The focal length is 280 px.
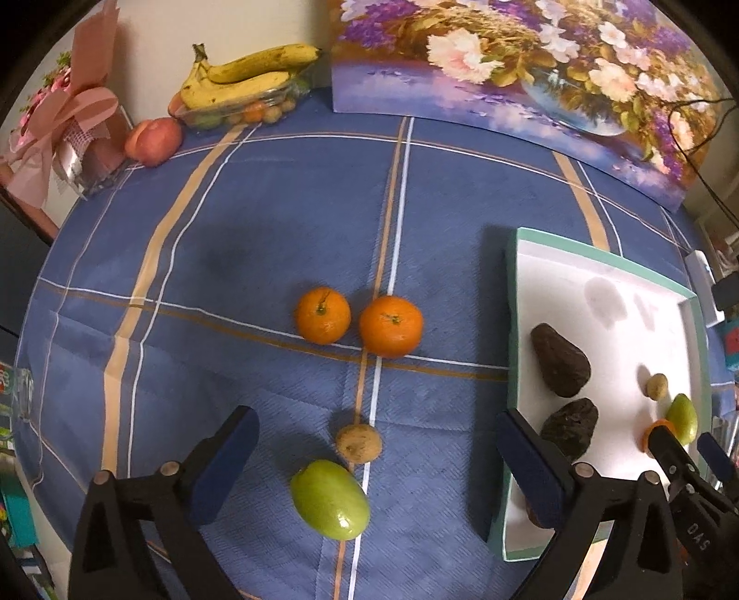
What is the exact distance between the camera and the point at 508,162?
24.7 cm

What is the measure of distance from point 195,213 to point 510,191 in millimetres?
310

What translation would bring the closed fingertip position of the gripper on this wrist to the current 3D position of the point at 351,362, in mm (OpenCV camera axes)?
(-14, -10, 51)

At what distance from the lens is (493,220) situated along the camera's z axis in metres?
0.217

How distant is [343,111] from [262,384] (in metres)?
0.326

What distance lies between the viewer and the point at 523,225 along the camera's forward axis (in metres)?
0.214

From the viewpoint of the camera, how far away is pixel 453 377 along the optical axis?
178 mm

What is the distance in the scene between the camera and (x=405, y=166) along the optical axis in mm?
237

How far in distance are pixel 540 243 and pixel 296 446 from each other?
0.230m

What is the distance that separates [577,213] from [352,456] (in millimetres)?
299

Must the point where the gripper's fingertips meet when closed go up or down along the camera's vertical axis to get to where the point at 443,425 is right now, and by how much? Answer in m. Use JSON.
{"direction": "down", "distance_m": 0.029}

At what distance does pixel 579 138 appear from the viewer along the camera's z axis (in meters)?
0.235

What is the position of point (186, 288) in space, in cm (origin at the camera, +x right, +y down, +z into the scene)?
(-15.8, -3.0, 20.0)

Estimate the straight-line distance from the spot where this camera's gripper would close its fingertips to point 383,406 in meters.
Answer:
0.046

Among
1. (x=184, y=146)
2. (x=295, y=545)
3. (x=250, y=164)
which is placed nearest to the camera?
(x=295, y=545)

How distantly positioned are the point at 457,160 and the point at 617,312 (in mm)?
215

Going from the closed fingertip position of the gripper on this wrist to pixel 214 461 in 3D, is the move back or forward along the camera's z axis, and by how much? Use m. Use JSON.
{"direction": "back", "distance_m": 0.062}

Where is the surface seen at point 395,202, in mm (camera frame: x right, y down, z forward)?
(18, -102, 222)

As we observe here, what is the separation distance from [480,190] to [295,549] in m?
0.324

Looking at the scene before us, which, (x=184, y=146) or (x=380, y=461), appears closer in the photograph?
(x=380, y=461)

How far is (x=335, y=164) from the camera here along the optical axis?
0.241 m

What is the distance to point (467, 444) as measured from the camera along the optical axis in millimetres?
163

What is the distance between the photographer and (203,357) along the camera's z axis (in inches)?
7.14

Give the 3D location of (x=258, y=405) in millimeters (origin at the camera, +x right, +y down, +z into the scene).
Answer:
(-76, 54, 171)

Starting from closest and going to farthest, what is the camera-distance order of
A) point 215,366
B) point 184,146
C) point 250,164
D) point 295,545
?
point 295,545 < point 215,366 < point 250,164 < point 184,146

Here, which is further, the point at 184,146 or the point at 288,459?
the point at 184,146

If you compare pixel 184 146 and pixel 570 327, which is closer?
pixel 570 327
